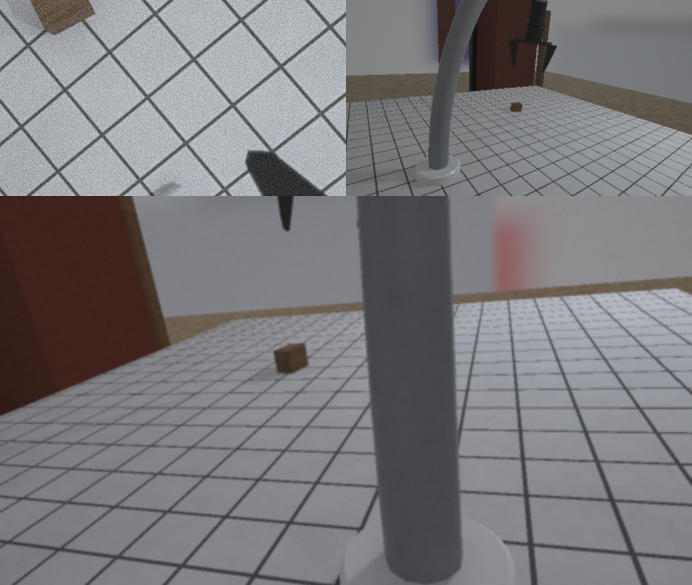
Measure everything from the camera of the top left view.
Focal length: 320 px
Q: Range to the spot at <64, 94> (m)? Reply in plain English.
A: Seen from the camera, the spot at <64, 94> lies at a depth of 0.271 meters.
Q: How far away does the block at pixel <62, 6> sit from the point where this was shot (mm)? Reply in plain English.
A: The block at pixel <62, 6> lies at roughly 234 millimeters from the camera.
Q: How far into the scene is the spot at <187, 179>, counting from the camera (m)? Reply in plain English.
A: Seen from the camera, the spot at <187, 179> lies at a depth of 0.291 meters.
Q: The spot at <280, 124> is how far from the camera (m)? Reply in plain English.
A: The spot at <280, 124> has a depth from the camera of 0.299 meters.
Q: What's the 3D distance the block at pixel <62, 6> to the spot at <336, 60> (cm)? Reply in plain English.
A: The spot at <336, 60> lies at a distance from the block at pixel <62, 6> of about 23.2 centimeters.
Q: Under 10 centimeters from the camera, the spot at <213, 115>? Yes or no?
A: No
